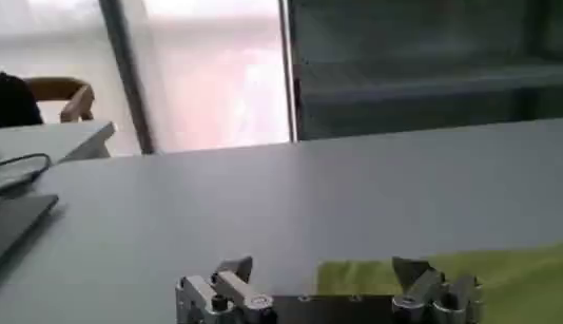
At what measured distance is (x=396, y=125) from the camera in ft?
4.53

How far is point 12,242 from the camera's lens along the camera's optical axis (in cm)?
29.3

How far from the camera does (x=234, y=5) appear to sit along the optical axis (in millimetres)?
1423

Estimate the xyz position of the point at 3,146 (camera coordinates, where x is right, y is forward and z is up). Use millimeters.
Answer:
(-432, 567, 24)

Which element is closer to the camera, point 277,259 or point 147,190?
point 277,259

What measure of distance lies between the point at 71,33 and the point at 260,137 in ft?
2.92

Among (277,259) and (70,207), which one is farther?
(70,207)

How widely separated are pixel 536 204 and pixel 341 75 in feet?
2.94

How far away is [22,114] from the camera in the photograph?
1.37 meters

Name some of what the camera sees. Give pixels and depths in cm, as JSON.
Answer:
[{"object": "table", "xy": [333, 191], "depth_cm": 34.7}, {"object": "T-shirt", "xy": [534, 297], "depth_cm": 20.1}]

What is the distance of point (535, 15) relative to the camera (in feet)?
4.05

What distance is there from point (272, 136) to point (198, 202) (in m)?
1.30

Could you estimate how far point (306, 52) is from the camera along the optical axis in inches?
51.19

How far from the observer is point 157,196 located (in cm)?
37.0

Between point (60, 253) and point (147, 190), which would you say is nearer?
point (60, 253)

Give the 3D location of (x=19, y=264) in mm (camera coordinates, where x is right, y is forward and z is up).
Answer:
(-210, 286, -82)

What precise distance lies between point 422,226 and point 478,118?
4.297 ft

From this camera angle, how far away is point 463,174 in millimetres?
354
